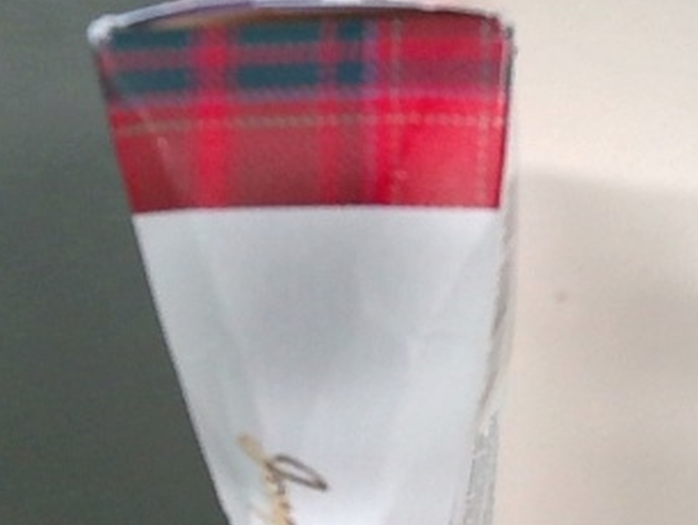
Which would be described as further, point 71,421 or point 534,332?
point 71,421

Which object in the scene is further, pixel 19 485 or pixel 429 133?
pixel 19 485

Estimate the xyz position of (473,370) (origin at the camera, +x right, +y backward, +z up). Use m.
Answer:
(0.012, -0.087, -0.011)

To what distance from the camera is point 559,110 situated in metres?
0.309

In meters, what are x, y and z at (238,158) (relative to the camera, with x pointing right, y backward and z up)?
(-0.010, -0.083, 0.009)

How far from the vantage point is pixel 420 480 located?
8.7 cm

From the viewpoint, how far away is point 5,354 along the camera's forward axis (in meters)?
0.342

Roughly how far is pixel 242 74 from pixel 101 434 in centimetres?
28.8

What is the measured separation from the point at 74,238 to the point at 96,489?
97 mm

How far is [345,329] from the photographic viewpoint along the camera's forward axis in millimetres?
84

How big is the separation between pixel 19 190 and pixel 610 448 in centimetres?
23.4

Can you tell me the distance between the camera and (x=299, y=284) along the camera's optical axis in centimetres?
8.4

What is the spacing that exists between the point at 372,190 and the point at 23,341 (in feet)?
0.944

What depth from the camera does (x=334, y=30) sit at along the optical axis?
80 mm

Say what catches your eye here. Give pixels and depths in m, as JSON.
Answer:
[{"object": "red cookie box", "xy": [320, 398], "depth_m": 0.085}]

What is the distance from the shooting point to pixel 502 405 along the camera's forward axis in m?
0.326

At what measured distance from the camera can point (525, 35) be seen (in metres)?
0.308

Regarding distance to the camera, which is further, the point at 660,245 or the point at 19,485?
the point at 19,485
